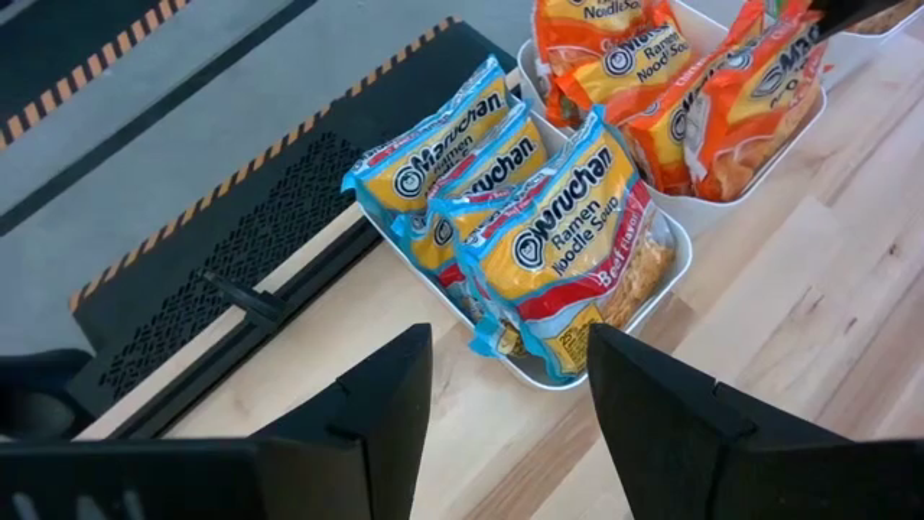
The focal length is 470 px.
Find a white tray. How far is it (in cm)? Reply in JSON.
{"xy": [527, 367], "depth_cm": 28.7}
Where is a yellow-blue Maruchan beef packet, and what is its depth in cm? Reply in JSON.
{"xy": [393, 175], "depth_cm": 29.9}
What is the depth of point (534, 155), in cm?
32.8
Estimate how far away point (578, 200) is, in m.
0.278
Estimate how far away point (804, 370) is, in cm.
34.1
